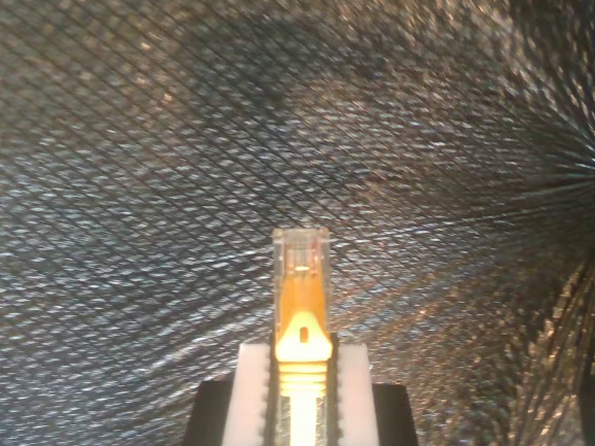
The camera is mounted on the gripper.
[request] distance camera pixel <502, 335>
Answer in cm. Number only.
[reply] 39.8
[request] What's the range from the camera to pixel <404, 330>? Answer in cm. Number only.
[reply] 39.6
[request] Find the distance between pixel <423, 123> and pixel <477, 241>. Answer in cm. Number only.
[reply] 8.3
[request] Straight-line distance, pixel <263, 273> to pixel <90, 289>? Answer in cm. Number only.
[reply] 10.6
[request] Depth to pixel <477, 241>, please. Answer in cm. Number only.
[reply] 39.7
